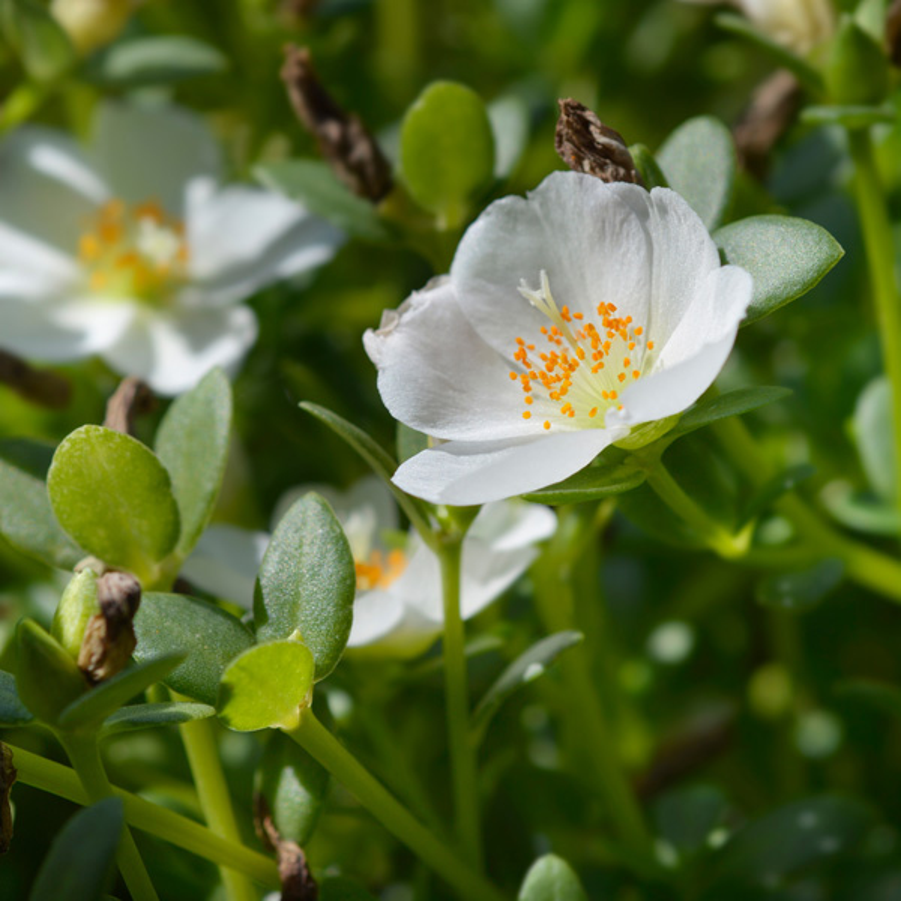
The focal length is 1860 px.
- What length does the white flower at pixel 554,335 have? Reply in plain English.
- The longest side of the white flower at pixel 554,335 is approximately 28 millimetres.
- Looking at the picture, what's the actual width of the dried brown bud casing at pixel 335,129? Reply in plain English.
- The dried brown bud casing at pixel 335,129 measures 4 millimetres across.
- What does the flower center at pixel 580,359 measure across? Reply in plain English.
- The flower center at pixel 580,359 is approximately 10 millimetres in width.
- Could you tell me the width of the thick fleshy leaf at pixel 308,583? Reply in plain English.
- For the thick fleshy leaf at pixel 308,583, the width is 7 millimetres.
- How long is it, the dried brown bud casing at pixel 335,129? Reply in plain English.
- The maximum extent of the dried brown bud casing at pixel 335,129 is roughly 14 millimetres.
